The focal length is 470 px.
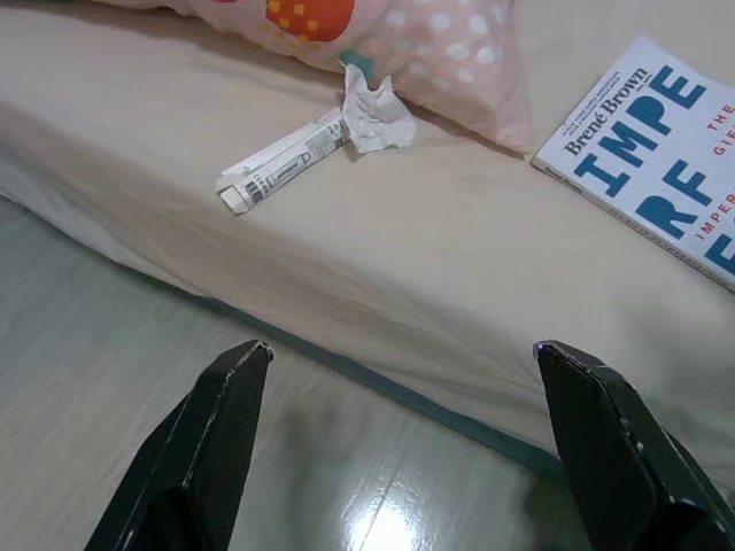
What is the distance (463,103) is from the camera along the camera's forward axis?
1.313 feet

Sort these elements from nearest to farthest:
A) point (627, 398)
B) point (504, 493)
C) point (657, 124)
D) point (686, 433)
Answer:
point (627, 398)
point (686, 433)
point (657, 124)
point (504, 493)

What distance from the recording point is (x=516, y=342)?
0.361m

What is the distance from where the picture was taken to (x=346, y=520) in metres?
0.680

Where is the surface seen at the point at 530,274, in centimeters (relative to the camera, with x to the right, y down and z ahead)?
(12.5, -0.1, 37.5)

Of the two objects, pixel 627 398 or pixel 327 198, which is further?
pixel 327 198

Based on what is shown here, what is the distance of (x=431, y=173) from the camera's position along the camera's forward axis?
0.416 meters

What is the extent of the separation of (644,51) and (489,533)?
2.101 ft

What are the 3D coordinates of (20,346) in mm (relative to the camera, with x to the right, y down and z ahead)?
(-621, 122, 800)

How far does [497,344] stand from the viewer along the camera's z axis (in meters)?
0.368

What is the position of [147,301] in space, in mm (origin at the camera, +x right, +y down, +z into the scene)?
(-415, 46, 838)

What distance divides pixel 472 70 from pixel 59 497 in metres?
0.803

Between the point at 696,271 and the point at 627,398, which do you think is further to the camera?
the point at 696,271

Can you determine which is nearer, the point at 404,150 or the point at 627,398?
the point at 627,398

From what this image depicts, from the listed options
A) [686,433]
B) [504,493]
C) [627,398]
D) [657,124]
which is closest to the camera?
[627,398]

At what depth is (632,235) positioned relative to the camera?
1.281 ft

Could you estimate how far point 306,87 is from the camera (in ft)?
1.473

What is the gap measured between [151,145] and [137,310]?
1.648 ft

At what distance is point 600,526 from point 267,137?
0.408 metres

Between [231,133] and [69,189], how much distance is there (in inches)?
9.23

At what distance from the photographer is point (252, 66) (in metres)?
0.458

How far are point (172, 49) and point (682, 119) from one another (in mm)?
486

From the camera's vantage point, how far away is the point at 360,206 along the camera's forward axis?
40.0 centimetres
